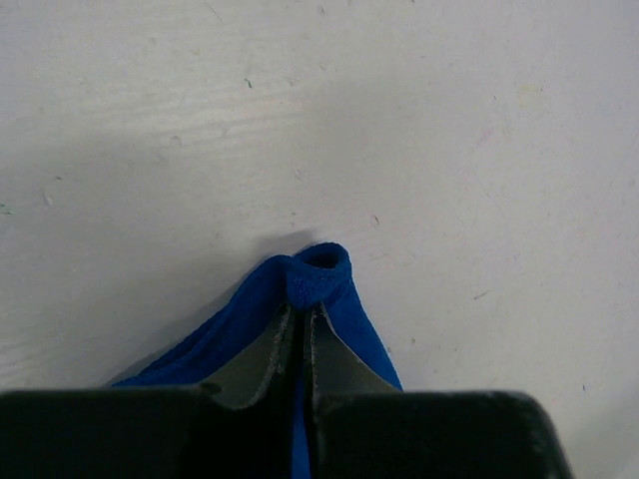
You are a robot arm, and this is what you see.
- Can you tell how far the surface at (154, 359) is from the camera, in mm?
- Approx. 138 mm
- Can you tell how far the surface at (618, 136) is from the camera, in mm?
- Approx. 244 mm
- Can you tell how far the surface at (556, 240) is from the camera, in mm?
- Approx. 233 mm
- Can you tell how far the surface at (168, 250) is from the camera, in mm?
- Approx. 134 mm
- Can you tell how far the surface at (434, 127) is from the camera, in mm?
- Approx. 177 mm
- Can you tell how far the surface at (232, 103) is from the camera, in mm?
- Approx. 136 mm
